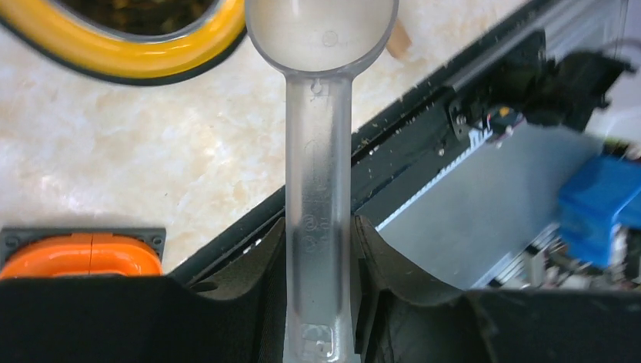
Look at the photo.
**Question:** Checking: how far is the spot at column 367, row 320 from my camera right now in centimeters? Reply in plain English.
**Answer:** I'd say 8.5 centimetres.

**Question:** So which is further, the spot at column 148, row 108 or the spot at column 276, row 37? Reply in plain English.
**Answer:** The spot at column 148, row 108 lies farther out.

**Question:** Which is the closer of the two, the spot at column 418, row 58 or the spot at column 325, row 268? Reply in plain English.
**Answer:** Should be the spot at column 325, row 268.

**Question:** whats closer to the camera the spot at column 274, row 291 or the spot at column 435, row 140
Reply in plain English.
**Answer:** The spot at column 274, row 291, it seems.

